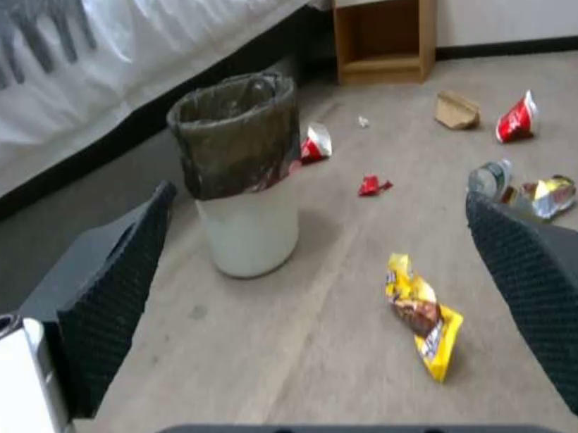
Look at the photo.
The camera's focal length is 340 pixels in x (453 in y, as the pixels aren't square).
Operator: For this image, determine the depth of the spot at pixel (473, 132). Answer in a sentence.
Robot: The image puts the spot at pixel (473, 132) at a depth of 0.997 m.
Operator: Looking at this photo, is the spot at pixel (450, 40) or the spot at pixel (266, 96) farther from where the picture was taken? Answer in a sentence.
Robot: When the spot at pixel (450, 40) and the spot at pixel (266, 96) are compared by camera distance, the farther is the spot at pixel (450, 40).
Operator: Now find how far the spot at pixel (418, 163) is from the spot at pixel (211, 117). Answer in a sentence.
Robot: distance from the spot at pixel (211, 117) to the spot at pixel (418, 163) is roughly 0.553 m
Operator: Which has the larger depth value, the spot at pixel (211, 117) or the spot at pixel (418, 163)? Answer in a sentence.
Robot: Of the spot at pixel (211, 117) and the spot at pixel (418, 163), the one with the larger depth is the spot at pixel (418, 163).
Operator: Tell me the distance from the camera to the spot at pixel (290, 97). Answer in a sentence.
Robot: Relative to the camera, the spot at pixel (290, 97) sits at a depth of 0.623 m.
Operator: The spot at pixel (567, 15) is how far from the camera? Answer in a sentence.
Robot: Along the camera's viewing axis, the spot at pixel (567, 15) is 1.326 m out.
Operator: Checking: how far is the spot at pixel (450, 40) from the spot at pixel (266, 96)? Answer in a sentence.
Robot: The distance separating the spot at pixel (450, 40) and the spot at pixel (266, 96) is roughly 1.231 m.
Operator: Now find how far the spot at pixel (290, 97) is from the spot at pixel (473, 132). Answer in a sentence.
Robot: The 3D distance between the spot at pixel (473, 132) and the spot at pixel (290, 97) comes to 0.661 m.
